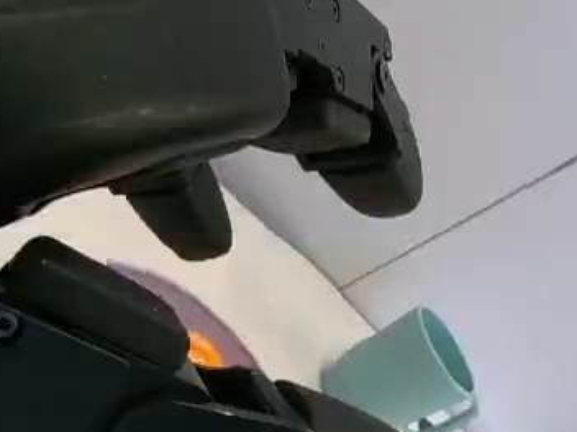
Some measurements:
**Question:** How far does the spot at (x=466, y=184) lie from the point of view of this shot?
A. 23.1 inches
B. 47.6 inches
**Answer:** A. 23.1 inches

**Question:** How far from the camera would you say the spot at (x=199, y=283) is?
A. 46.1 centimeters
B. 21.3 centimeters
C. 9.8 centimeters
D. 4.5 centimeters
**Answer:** A. 46.1 centimeters

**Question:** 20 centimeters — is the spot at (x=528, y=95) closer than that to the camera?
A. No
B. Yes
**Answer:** A. No

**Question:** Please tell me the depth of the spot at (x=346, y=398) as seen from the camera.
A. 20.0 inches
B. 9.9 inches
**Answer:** A. 20.0 inches

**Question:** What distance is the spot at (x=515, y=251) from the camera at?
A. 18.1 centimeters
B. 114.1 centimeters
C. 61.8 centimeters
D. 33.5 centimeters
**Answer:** C. 61.8 centimeters

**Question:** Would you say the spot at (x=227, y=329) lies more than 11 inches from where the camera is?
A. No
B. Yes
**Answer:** B. Yes

